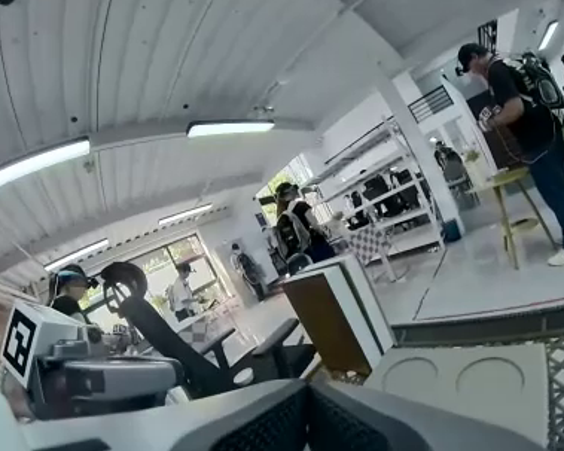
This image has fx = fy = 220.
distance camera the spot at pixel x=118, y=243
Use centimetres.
Approximately 454.0 cm.
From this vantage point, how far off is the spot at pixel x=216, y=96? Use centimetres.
Approximately 250.0 cm.
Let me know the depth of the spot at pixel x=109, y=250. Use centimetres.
Approximately 457.0 cm.
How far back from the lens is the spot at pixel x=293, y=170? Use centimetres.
Approximately 620.3 cm.
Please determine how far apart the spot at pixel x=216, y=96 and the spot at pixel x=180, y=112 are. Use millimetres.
Approximately 437 mm.
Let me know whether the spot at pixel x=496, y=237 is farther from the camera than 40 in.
Yes.
